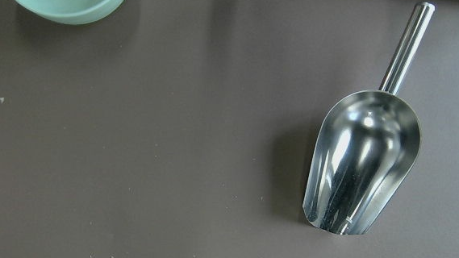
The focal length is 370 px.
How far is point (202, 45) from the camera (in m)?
0.408
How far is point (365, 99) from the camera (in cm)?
36.6
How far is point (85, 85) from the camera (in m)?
0.403
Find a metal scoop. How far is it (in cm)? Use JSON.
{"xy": [360, 163], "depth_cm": 37.7}
